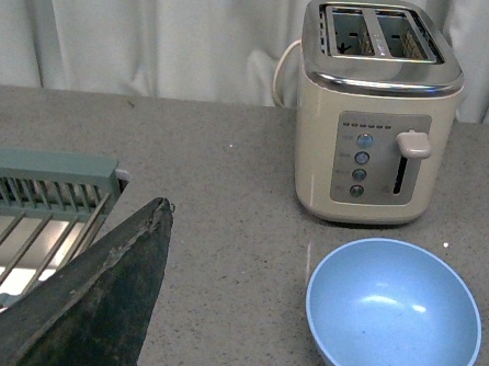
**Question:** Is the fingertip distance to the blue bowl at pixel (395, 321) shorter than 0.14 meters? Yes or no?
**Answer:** no

